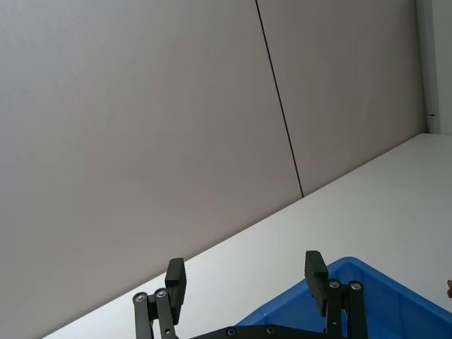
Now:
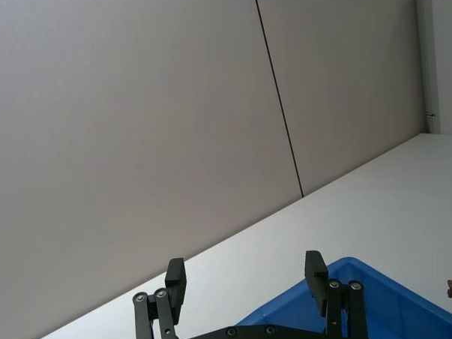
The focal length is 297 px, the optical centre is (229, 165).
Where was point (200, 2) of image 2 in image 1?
[200, 3]
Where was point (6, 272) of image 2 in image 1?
[7, 272]
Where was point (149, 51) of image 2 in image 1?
[150, 51]
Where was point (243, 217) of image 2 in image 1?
[244, 217]
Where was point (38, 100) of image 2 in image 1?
[39, 101]
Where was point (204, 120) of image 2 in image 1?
[204, 120]
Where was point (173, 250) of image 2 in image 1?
[174, 250]
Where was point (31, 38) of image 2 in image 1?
[32, 39]
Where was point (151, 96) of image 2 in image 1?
[151, 96]
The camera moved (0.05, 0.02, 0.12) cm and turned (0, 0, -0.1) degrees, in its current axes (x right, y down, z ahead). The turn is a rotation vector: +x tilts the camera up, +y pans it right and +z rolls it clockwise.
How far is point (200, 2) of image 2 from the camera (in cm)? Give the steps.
In image 1: (200, 3)
Lens distortion: small
Corrected for the turn = (200, 3) rotated by (0, 0, 0.1) degrees = (200, 3)
Disparity in y = 3 - 2 = 1 px, too small to triangulate
Estimated depth ≈ 49.2 cm
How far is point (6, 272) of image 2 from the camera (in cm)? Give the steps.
In image 1: (7, 272)
Lens distortion: small
Corrected for the turn = (7, 272) rotated by (0, 0, 0.1) degrees = (7, 272)
Disparity in x = 7 - 6 = 1 px, too small to triangulate
Estimated depth ≈ 41.5 cm
